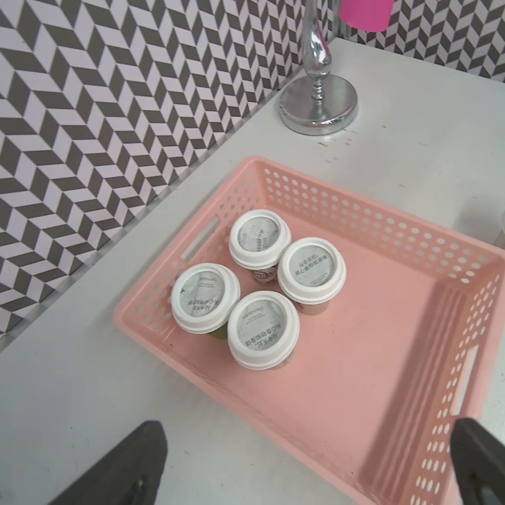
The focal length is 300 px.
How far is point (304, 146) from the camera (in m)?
0.533
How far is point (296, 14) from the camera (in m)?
0.605
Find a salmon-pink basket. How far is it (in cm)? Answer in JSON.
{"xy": [387, 372], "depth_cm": 33.2}
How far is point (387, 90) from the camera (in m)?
0.587
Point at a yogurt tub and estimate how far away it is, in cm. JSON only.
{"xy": [207, 289], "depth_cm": 32.1}
